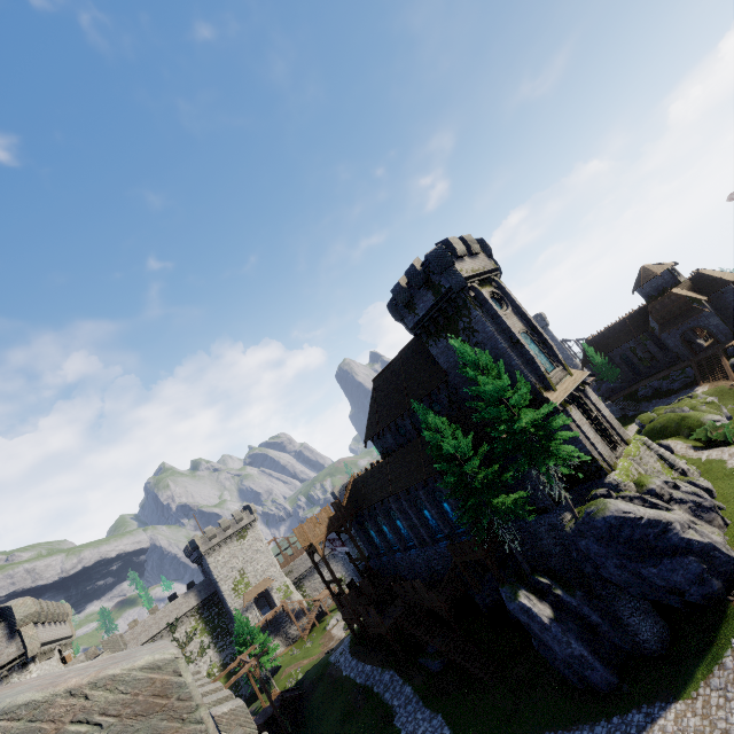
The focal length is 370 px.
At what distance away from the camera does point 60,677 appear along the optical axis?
2352 millimetres

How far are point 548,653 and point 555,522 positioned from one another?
770cm

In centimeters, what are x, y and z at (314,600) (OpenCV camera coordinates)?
(-915, 4094, 6438)

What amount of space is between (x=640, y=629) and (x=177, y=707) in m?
28.5

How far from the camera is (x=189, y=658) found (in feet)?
184

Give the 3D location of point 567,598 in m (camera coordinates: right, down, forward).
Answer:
(12.27, 14.17, 22.50)

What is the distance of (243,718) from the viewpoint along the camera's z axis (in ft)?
53.1

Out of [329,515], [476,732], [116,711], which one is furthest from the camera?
[329,515]

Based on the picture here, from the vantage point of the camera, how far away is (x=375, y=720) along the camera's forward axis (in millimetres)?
28797

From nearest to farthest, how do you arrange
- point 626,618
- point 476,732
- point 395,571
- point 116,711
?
1. point 116,711
2. point 626,618
3. point 476,732
4. point 395,571

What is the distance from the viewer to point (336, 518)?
40031mm

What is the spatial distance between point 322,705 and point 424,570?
52.1ft

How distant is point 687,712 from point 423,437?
21444 millimetres

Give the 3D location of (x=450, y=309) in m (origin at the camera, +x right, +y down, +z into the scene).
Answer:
(6.58, -4.59, 29.06)

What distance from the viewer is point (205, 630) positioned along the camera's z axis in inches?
2322

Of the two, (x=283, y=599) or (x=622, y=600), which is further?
(x=283, y=599)

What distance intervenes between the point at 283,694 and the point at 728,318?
7180 cm

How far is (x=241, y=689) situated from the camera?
57.3 meters

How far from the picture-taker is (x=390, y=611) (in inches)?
1391

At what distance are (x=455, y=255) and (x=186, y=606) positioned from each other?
218ft

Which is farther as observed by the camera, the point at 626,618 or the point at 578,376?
the point at 578,376

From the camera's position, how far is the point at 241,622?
151ft

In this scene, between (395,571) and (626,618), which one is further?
(395,571)
